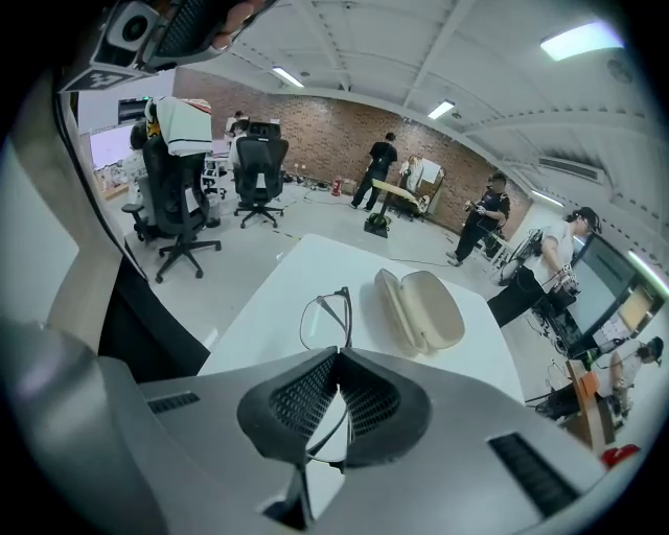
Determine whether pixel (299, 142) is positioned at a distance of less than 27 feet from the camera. yes
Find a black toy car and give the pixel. can't see any black toy car
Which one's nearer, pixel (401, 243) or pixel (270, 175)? pixel (270, 175)
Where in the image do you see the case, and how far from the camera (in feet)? (420, 310), 1.0 feet
